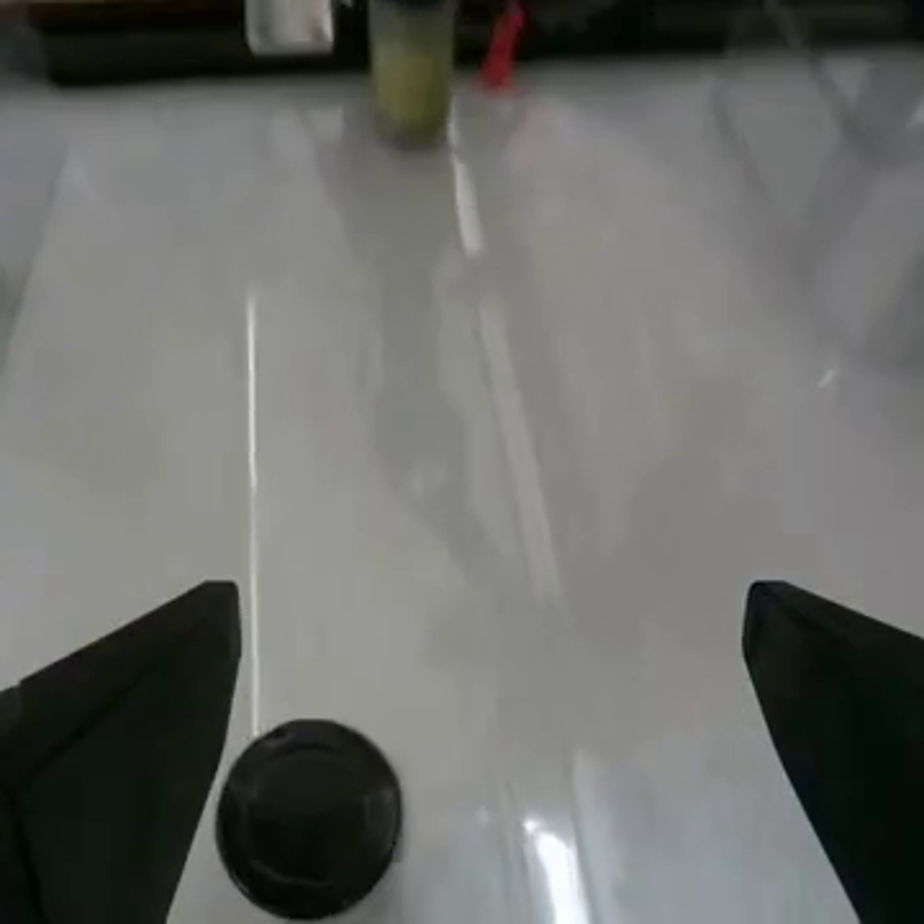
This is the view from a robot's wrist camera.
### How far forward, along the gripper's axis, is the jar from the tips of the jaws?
Approximately 5.5 centimetres.

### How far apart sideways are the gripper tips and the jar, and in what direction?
It's 3.6 centimetres to the left.

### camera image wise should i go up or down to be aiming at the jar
Down in the wrist-cam view.

